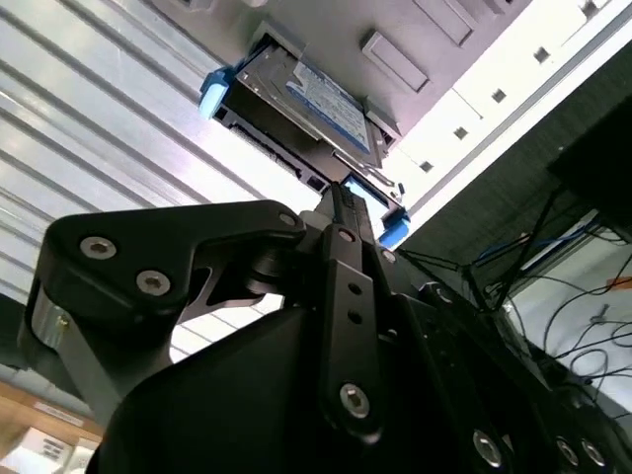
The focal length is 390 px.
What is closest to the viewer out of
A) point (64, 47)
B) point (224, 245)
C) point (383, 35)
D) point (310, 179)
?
point (224, 245)

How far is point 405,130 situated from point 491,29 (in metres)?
0.092

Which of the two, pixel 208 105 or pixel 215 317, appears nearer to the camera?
pixel 208 105

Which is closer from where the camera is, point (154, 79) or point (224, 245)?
point (224, 245)

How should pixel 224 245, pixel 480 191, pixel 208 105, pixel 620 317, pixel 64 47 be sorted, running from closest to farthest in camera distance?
pixel 224 245 < pixel 208 105 < pixel 64 47 < pixel 480 191 < pixel 620 317

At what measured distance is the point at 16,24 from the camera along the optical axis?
0.975ft

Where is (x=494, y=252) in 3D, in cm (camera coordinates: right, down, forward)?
(58.8, 5.8, 127.6)

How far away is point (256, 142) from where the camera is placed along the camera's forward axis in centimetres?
18.1

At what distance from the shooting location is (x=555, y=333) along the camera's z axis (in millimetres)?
1340

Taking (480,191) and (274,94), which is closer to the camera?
(274,94)

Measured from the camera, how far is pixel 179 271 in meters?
0.078

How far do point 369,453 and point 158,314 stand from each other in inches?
1.68

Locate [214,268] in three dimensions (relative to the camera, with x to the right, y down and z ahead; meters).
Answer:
(-0.025, 0.008, 0.097)

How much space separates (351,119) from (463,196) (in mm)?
1042

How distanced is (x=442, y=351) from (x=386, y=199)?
11.5cm

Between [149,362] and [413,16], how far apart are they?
288 millimetres

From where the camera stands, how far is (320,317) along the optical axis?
0.084 metres

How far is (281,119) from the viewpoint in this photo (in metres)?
0.174

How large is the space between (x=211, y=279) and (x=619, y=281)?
4.958 feet

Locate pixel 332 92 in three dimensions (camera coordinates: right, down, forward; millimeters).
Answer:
(12, -97, 265)

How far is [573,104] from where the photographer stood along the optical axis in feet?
3.411

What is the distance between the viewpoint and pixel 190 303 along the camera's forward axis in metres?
0.094

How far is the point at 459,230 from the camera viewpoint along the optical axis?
1254 millimetres
